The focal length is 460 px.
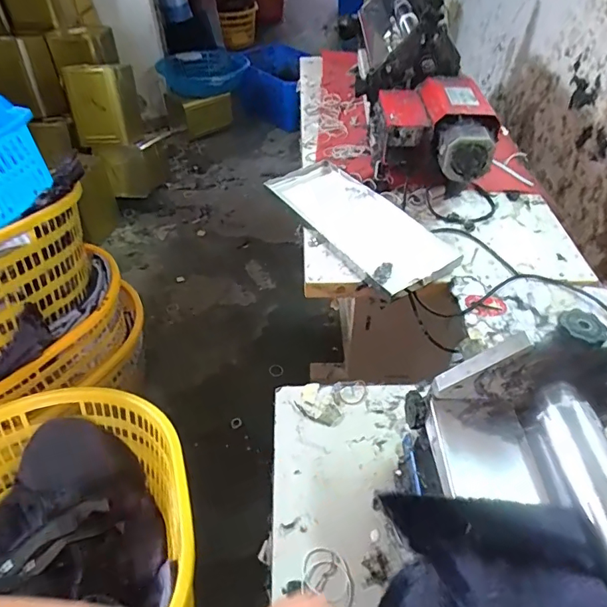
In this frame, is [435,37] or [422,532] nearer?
[422,532]

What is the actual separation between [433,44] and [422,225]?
425mm

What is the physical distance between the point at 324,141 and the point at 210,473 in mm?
1003

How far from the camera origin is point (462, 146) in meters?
0.865

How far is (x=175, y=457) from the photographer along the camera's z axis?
2.877 feet

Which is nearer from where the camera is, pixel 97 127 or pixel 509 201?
pixel 509 201

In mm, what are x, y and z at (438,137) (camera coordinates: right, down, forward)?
(274, -338, 925)

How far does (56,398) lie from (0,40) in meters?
1.414

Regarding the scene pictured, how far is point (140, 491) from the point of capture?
3.257 feet

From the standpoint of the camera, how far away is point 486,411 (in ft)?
1.703

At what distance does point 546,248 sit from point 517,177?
0.803 feet

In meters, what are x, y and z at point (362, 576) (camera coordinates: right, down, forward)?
(0.068, 0.313, 0.537)

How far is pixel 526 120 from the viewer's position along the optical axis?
1.611 m

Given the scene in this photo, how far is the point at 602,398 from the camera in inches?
19.20

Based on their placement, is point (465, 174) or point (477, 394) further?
point (465, 174)

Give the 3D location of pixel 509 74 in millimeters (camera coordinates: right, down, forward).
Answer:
(812, -904, 1787)

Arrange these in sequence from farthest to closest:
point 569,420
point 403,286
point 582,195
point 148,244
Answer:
point 148,244 > point 582,195 > point 403,286 > point 569,420

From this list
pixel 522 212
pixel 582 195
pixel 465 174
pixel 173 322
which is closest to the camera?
pixel 465 174

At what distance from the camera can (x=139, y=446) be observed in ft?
3.328

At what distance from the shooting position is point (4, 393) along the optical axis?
41.78 inches

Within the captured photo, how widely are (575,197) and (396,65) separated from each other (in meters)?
0.655

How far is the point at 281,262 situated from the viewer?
2038mm

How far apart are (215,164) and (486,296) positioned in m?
2.156
